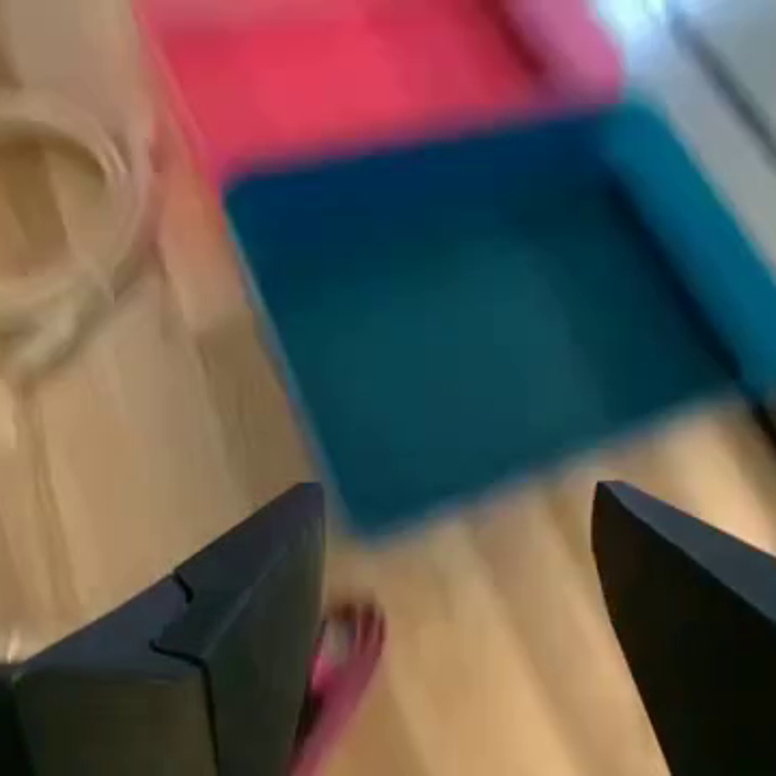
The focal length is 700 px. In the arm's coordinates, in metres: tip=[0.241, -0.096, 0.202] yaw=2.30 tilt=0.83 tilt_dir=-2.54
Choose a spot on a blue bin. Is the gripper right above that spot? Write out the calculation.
Blue bin: at (516, 292)
Where the gripper would land: (360, 654)
Offset right in the picture ≈ 0.082 m
Offset up in the picture ≈ 0.196 m
Picture right, in the arm's axes = (cos(yaw), sin(yaw)) = (cos(2.30), sin(2.30)) = (-0.666, 0.746)
Picture up, in the arm's axes = (-sin(yaw), cos(yaw)) = (-0.746, -0.666)
Move = offset right * picture right + offset up * picture up = 0.082 * (-0.666, 0.746) + 0.196 * (-0.746, -0.666) = (-0.201, -0.069) m
New position = tip + move = (0.241, -0.096) + (-0.201, -0.069) = (0.040, -0.165) m
Distance to move = sqrt((-0.201)^2 + (-0.069)^2) = 0.213 m
Lined up (within 0.02 m)? 0.213 >= 0.02, so no
